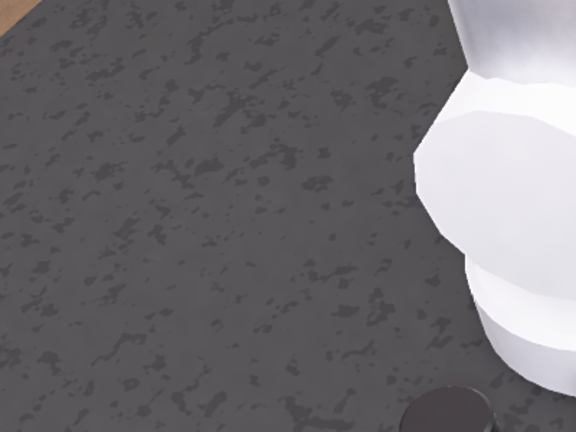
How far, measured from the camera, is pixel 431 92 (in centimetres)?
85.3

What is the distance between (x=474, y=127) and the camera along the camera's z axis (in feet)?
2.026

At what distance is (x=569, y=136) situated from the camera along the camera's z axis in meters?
0.598

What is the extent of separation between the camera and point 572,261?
0.644 meters

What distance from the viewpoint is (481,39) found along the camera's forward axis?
0.610 meters

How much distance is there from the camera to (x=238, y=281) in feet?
2.618

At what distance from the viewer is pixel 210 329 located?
781 millimetres

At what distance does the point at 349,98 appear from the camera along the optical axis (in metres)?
0.870

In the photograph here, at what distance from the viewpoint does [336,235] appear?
800 mm

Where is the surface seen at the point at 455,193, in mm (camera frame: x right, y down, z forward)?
(60, -8, 648)
